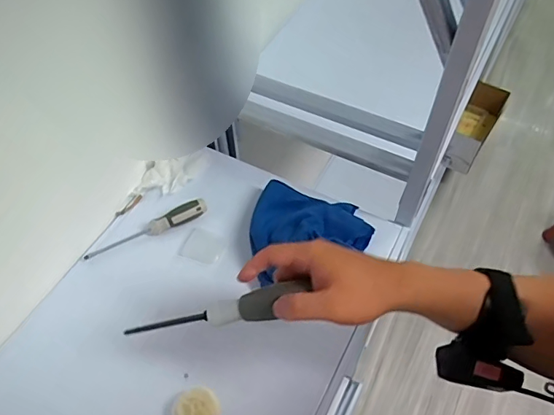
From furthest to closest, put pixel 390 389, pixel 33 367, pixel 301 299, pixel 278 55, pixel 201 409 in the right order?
1. pixel 390 389
2. pixel 278 55
3. pixel 33 367
4. pixel 201 409
5. pixel 301 299

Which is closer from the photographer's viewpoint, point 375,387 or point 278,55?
point 278,55

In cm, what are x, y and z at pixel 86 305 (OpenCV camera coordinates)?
(-25.9, 13.4, 63.6)

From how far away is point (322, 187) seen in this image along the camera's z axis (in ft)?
2.435

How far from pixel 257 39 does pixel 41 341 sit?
1.750 ft

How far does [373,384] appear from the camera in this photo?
1.419m

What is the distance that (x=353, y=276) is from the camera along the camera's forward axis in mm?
404

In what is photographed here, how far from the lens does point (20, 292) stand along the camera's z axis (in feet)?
2.470

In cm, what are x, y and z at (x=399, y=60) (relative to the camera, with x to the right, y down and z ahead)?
(15.9, -19.1, 60.8)

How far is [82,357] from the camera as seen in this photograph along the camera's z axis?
60.2cm

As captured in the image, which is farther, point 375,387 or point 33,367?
point 375,387

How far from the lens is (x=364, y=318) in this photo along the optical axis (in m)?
0.394

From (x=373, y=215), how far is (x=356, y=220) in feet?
0.142

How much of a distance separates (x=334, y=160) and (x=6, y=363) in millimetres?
516

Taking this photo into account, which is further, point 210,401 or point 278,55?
point 278,55

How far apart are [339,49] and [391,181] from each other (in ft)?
0.647

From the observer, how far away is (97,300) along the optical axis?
0.638 metres

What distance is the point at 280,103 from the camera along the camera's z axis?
2.419ft

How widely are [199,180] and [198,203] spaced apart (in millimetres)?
50

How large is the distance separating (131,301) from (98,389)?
0.378ft

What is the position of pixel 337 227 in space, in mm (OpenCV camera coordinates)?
(86, 28, 663)

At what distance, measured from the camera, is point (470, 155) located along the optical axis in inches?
69.66

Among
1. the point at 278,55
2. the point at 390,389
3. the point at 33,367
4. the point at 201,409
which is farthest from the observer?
the point at 390,389
